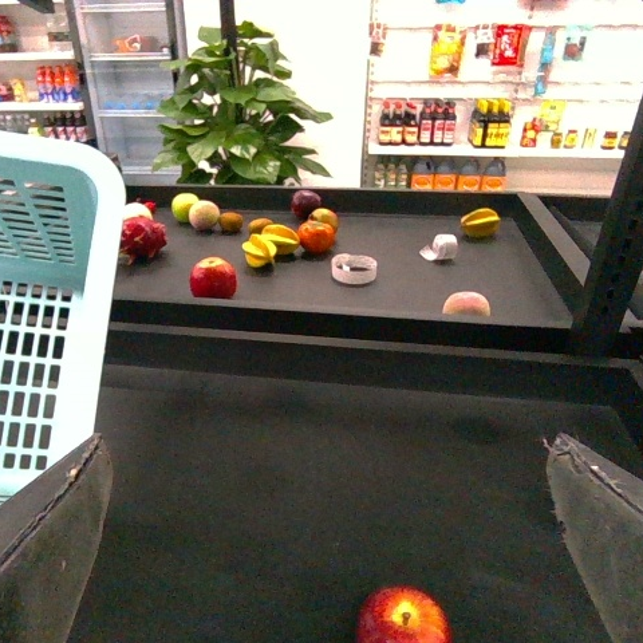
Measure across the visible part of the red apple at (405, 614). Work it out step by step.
Actual size ~ 7.3 cm
Edge pixels: (361, 614), (444, 614)
Apparent size = 444 - 361 = 83 px
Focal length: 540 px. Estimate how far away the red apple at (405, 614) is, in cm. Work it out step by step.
Depth = focal length * actual size / apparent size = 540 * 7.3 / 83 = 47.5 cm
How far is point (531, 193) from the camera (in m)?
1.469
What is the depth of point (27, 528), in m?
0.072
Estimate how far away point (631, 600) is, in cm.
7.8
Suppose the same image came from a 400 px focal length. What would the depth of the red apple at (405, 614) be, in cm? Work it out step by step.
Depth = focal length * actual size / apparent size = 400 * 7.3 / 83 = 35.2 cm
